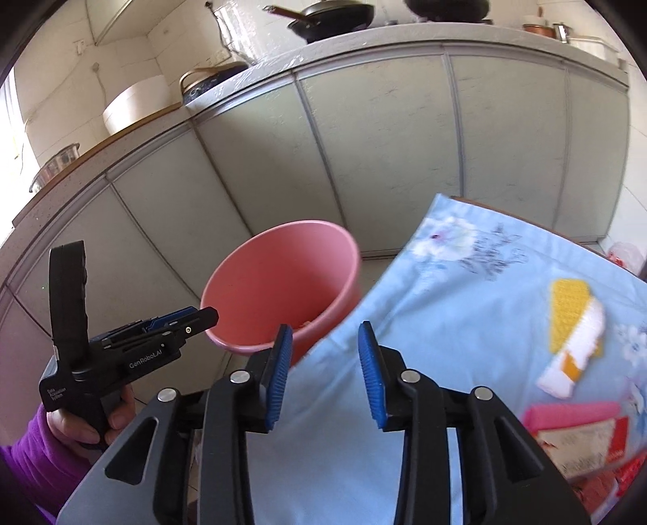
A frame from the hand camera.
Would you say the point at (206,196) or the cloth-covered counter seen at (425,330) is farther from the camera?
The point at (206,196).

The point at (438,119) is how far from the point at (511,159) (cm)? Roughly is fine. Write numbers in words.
Twenty-five centimetres.

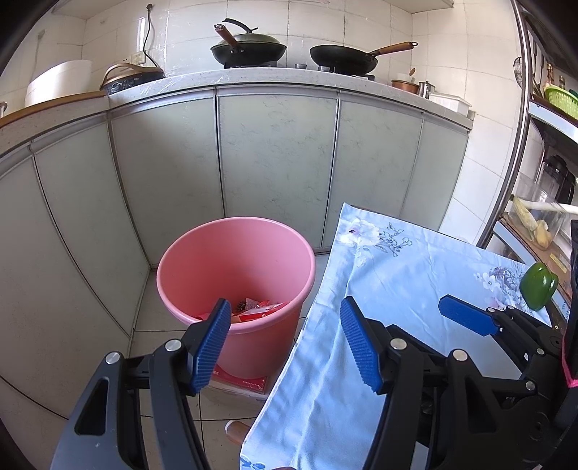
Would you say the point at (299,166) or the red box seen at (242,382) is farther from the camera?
The point at (299,166).

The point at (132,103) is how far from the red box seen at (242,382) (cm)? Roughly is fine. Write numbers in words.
Eighty-one centimetres.

